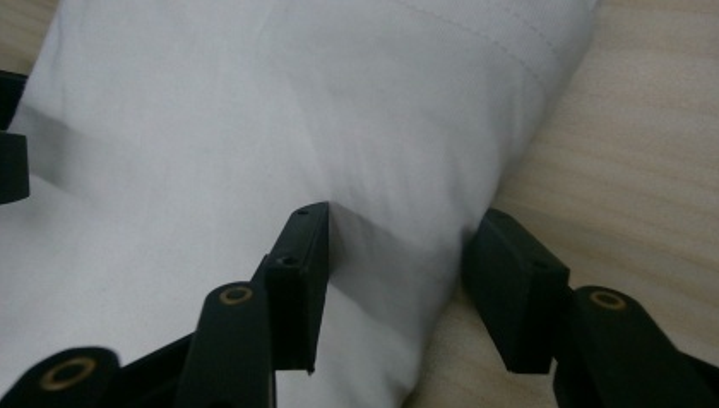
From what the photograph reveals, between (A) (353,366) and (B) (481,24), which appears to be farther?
(A) (353,366)

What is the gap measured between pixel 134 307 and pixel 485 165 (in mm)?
121

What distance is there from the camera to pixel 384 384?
9.8cm

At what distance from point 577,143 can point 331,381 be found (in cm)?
9.6

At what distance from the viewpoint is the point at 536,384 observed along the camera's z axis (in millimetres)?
99

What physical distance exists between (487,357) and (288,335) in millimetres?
68

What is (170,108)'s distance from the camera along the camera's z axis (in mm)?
125

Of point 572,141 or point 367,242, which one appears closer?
point 367,242

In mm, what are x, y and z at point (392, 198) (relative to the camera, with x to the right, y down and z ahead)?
(7, -1, 80)

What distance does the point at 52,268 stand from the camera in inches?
5.40

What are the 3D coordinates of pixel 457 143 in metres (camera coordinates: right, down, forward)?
(0.020, -0.012, 0.075)

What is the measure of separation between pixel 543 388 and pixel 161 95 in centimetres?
14.8

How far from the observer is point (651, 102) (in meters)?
0.099

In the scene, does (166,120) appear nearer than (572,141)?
No

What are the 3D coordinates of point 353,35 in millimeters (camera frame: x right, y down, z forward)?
(-1, -37, 81)

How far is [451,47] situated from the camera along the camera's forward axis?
7.3 centimetres

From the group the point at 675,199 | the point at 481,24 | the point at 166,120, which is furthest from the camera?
the point at 166,120

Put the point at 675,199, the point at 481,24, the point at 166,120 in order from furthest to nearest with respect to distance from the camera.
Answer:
1. the point at 166,120
2. the point at 675,199
3. the point at 481,24

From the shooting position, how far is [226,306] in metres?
0.060

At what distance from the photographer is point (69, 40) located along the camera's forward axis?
133 millimetres

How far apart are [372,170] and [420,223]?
0.015 m

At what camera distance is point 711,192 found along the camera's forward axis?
94 mm

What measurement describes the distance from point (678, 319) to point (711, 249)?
0.019 meters
